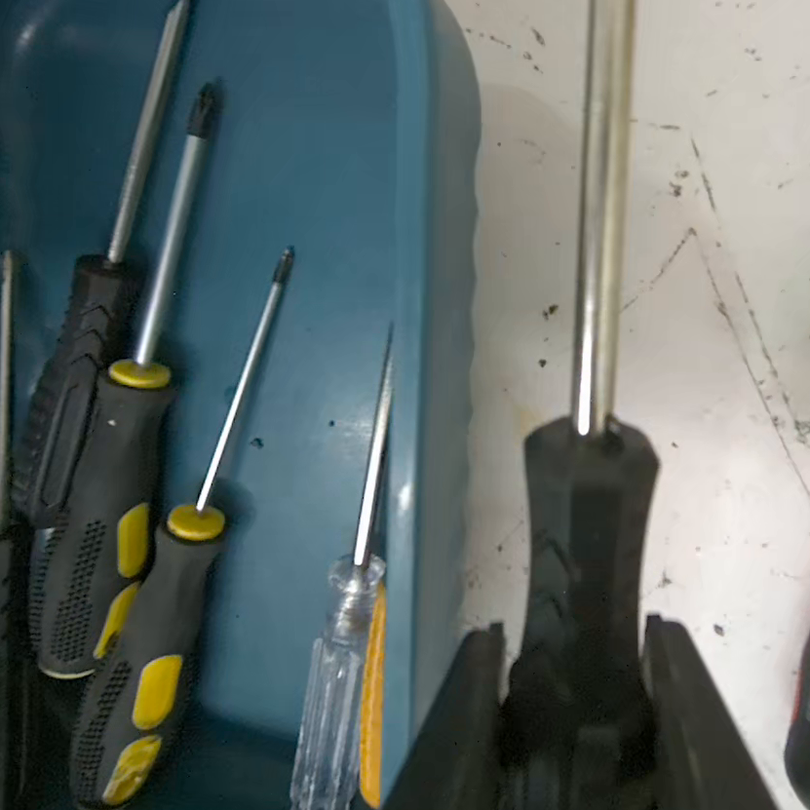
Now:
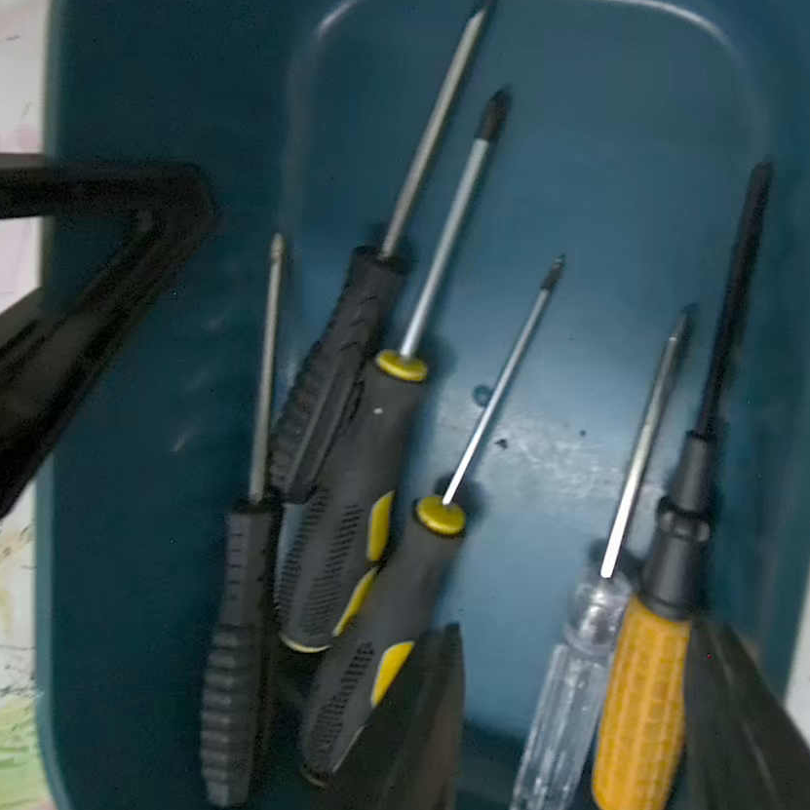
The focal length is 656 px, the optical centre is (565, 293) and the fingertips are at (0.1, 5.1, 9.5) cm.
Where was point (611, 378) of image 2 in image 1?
[351, 365]
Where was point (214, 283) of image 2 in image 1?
out of view
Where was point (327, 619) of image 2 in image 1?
[82, 642]
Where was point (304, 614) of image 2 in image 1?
[54, 640]
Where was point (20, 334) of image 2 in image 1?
out of view
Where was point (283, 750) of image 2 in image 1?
[48, 784]
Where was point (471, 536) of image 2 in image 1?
[238, 540]
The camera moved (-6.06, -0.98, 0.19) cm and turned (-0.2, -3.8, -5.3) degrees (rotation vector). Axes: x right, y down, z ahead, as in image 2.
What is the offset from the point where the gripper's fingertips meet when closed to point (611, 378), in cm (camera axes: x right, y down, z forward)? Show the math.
Match in image 1: (351, 365)
Lens distortion: small
With the camera's turn undone = (351, 365) rotated by (0.2, 3.8, 5.3) degrees = (393, 344)
Shift in x = 393 - 611 = -218 px
Pixels from centre = 393 - 565 = -172 px
Depth = (focal length × move right - pixels from centre × move ahead) / shift = (656 × (-6.06) - (-172) × 0.19) / (-218) = (-3975.36 - (-32.68)) / (-218) = -3942.68 / (-218) = 18.1 cm
Right of the camera = (x - centre x) × depth / focal length = (611 - 565) × 18.1 / 656 = 1.3 cm
Down from the camera = (y - centre y) × depth / focal length = (378 - 293) × 18.1 / 656 = 2.3 cm
From the fingertips = (right, down, depth) - fingertips = (1.3, 2.3, 18.1) - (0.1, 5.1, 9.5) = (1.2, -2.8, 8.6) cm
Between the fingers? no
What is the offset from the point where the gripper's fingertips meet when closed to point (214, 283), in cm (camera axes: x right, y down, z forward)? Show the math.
Match in image 1: out of view, so can't triangulate
Depth ≈ 18.5 cm
Right of the camera = (x - centre x) × depth / focal length = (214 - 565) × 18.5 / 656 = -9.9 cm
Down from the camera = (y - centre y) × depth / focal length = (283 - 293) × 18.5 / 656 = -0.3 cm
From the fingertips = (right, down, depth) - fingertips = (-9.9, -0.3, 18.5) - (0.1, 5.1, 9.5) = (-10.0, -5.4, 9.0) cm
Between the fingers? no
